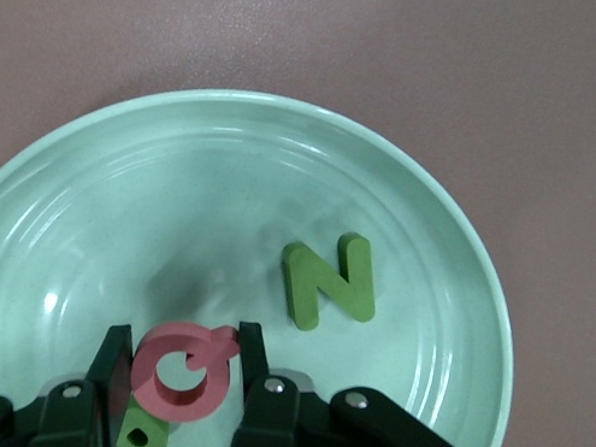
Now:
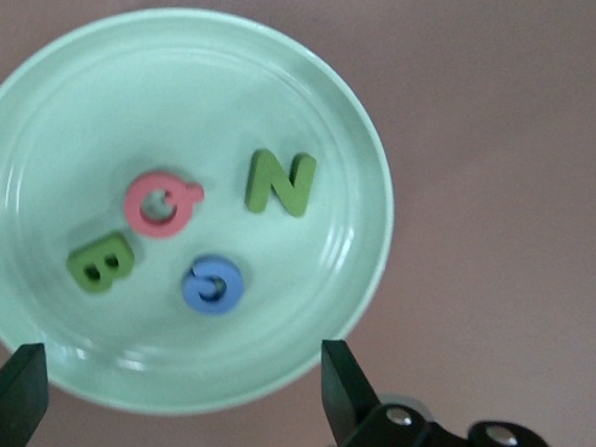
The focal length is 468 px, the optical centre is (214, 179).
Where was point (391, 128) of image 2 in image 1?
[458, 168]
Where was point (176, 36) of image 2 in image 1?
[138, 134]
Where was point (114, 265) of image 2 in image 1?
[143, 443]
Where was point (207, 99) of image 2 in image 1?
[203, 199]
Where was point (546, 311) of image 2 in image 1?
out of view
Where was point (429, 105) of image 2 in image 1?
[500, 125]
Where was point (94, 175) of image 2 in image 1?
[88, 330]
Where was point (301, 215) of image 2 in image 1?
[371, 316]
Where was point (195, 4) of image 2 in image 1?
[156, 87]
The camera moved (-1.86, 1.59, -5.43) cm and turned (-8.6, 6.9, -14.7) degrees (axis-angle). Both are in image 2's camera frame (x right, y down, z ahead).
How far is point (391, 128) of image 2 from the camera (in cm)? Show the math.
Same point in image 1: (458, 168)
Lens distortion: small
Corrected for the turn = (458, 168) rotated by (8.6, -6.9, 14.7) degrees = (396, 153)
Disparity in y = 153 - 128 = 25 px
Pixels from centre = 153 - 179 = -26 px
Depth = (focal length * move down - pixels from centre * move ahead) / disparity = (468 * 1.59 - (-26) * (-5.43)) / 25 = (744.12 - 141.18) / 25 = 602.94 / 25 = 24.1 cm
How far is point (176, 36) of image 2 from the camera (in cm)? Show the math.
Same point in image 1: (138, 134)
Lens distortion: small
Corrected for the turn = (138, 134) rotated by (8.6, -6.9, 14.7) degrees = (100, 34)
Disparity in x = 100 - 176 = -76 px
Pixels from centre = 100 - 214 = -114 px
Depth = (focal length * move right - pixels from centre * move ahead) / disparity = (468 * (-1.86) - (-114) * (-5.43)) / (-76) = (-870.48 - 619.02) / (-76) = -1489.5 / (-76) = 19.6 cm
